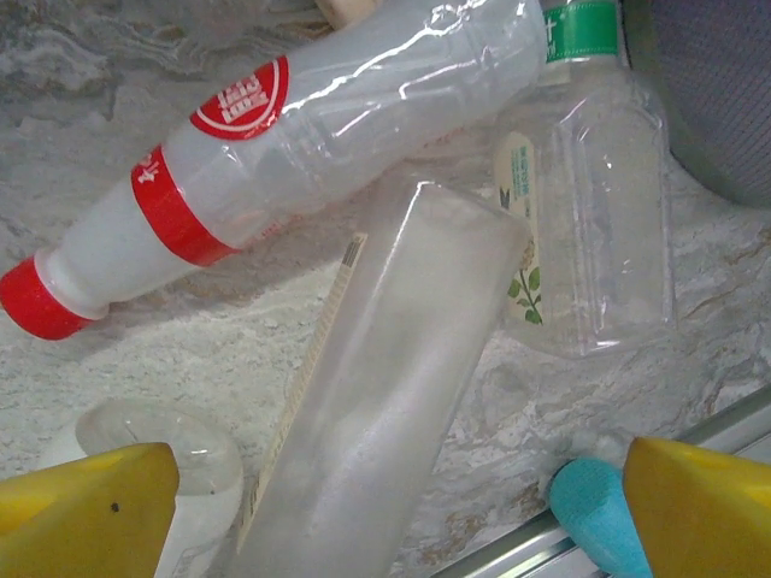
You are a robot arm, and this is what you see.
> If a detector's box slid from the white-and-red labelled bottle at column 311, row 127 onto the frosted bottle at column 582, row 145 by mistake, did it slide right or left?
right
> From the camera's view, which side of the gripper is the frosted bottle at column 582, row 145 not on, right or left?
left
